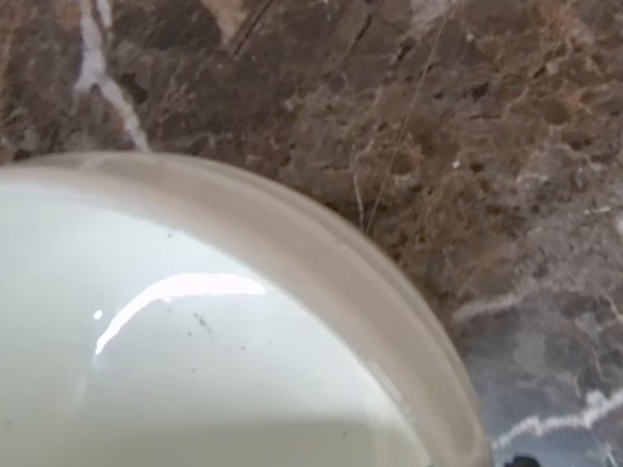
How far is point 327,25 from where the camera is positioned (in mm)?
144

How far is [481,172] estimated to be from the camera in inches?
5.38

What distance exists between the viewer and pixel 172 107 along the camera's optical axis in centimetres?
16.7

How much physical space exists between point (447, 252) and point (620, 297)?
0.044 metres

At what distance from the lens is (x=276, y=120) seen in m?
0.156

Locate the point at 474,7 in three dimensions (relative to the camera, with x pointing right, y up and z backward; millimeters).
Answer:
(38, 49, -128)

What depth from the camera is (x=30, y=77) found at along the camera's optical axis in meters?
0.182

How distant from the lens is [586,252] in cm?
13.0

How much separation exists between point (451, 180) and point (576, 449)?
0.071 meters

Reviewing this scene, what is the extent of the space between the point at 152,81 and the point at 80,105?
22 mm

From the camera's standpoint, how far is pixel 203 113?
0.164 metres

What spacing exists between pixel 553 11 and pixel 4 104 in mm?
150

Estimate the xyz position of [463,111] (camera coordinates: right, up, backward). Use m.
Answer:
(0.037, 0.027, -0.135)

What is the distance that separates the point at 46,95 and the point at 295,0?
0.075m

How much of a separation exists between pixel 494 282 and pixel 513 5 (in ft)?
0.207

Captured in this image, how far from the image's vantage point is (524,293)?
139mm

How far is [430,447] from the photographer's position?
8.4cm

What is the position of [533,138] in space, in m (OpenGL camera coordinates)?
(0.052, 0.021, -0.130)
